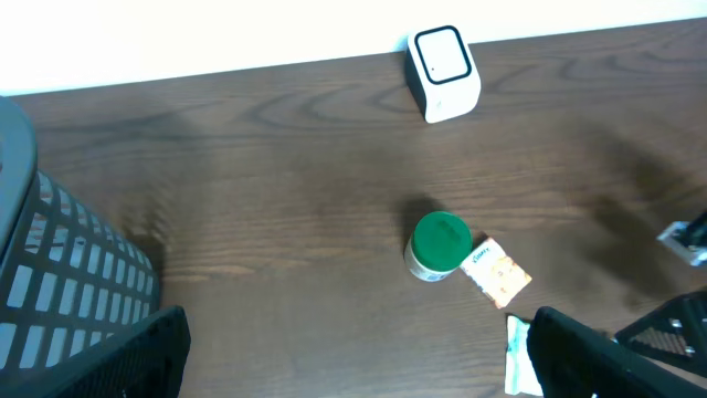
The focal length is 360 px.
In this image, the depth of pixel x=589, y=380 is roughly 0.075 metres.
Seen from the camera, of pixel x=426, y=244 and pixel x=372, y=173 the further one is pixel x=372, y=173.
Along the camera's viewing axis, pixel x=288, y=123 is 0.571 metres out.
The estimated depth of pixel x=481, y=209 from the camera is 0.513 metres.
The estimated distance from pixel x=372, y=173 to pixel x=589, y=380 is 0.468 metres.
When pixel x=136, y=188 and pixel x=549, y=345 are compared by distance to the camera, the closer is pixel x=549, y=345.
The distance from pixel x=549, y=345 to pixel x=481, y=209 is 0.445 metres.
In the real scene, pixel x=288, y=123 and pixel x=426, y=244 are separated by 0.302 metres, point to point.
